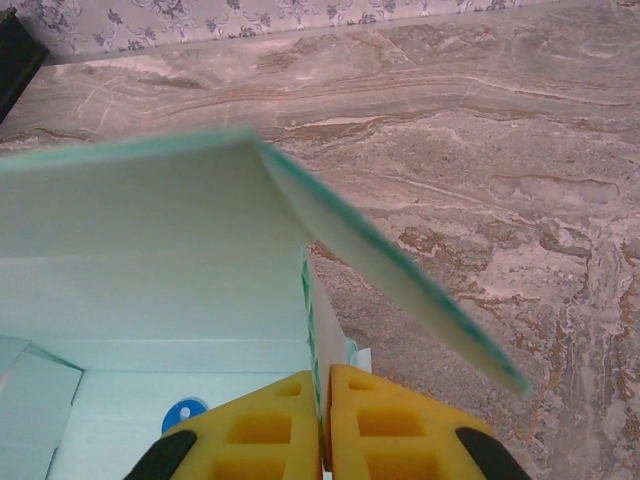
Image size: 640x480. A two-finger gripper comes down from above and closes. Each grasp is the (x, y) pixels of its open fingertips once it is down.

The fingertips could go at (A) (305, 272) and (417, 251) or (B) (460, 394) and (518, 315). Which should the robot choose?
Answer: A

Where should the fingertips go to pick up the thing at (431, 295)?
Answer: [[325, 249], [510, 295]]

